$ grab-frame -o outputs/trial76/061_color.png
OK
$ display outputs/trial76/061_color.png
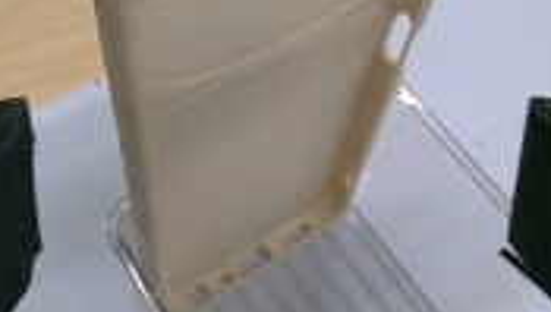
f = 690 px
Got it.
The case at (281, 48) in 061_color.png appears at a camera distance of 159 millimetres.
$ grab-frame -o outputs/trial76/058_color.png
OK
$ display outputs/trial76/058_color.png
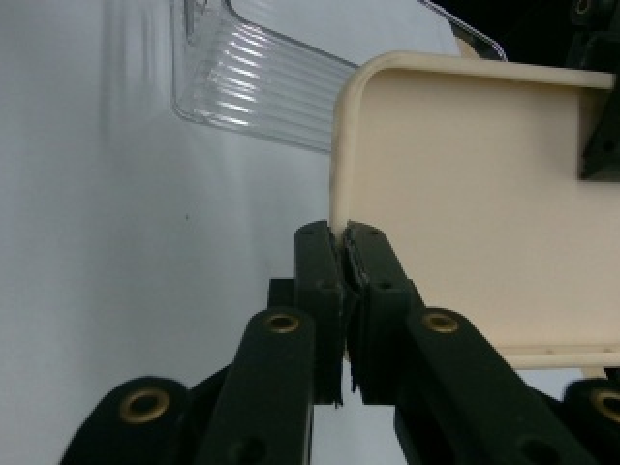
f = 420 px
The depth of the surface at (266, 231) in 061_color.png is 245 millimetres.
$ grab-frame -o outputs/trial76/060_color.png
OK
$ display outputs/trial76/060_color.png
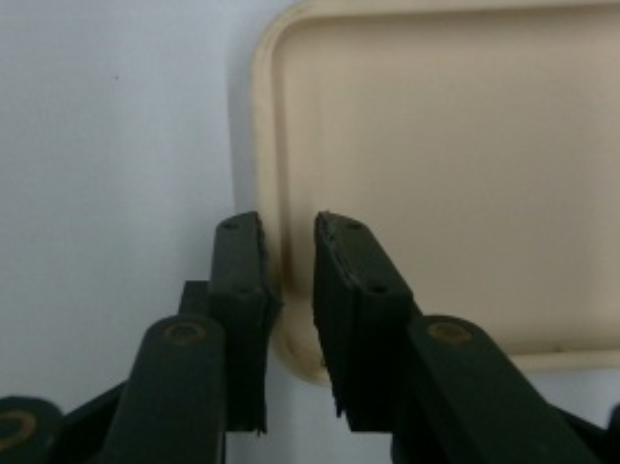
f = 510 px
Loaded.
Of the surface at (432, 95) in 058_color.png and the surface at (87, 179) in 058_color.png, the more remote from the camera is the surface at (87, 179) in 058_color.png.
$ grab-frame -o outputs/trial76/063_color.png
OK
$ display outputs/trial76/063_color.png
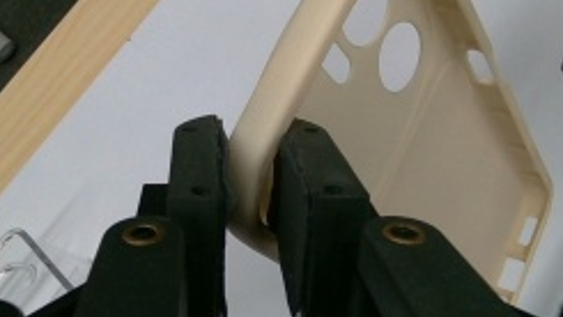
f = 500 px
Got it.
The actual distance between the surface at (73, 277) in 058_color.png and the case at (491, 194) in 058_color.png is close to 159 millimetres.
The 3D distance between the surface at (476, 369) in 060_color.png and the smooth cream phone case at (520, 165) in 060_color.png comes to 69 millimetres.
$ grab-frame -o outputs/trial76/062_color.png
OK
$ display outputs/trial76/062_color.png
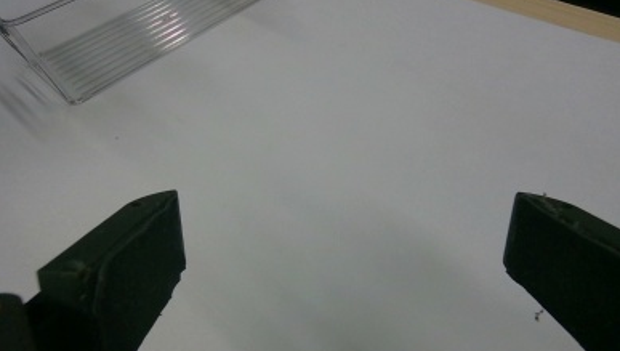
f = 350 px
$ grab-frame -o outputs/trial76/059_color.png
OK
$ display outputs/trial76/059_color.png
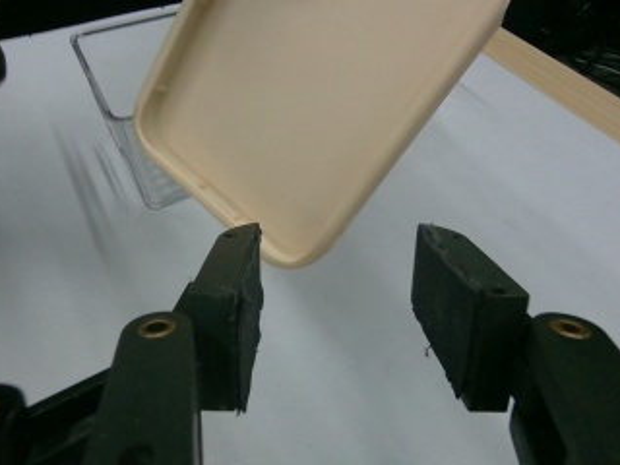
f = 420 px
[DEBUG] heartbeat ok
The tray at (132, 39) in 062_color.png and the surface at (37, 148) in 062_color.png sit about 140 millimetres from each other.
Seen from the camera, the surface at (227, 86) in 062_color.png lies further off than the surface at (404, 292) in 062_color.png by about 107 millimetres.
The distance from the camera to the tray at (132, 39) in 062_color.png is 339 millimetres.
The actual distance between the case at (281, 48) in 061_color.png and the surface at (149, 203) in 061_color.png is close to 48 millimetres.
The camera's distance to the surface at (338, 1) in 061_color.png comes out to 159 millimetres.
